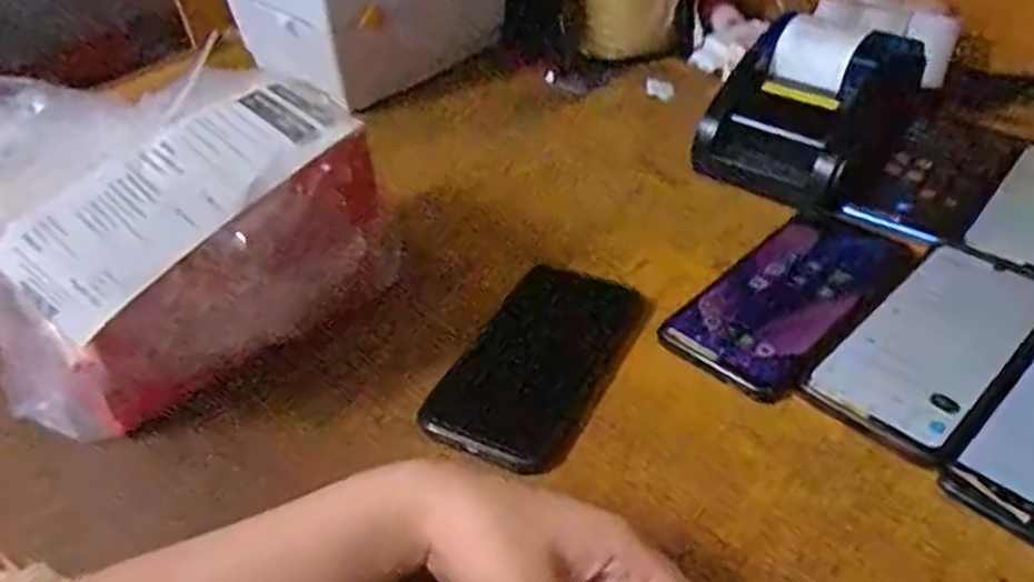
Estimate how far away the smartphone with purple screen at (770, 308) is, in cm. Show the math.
Edges: (713, 375), (860, 228)
True size ≈ 12.7 cm
Size in the image = √((860 − 713)² + (375 − 228)²) = 208 px
Focal length ≈ 760 px
Depth = focal length × true size ÷ size in the image = 760 × 12.7 ÷ 208 = 46.4 cm
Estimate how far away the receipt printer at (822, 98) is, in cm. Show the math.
Edges: (877, 31), (767, 197)
True size ≈ 14.8 cm
Size in the image = √((877 − 767)² + (197 − 31)²) = 199 px
Depth = focal length × true size ÷ size in the image = 760 × 14.8 ÷ 199 = 56.5 cm
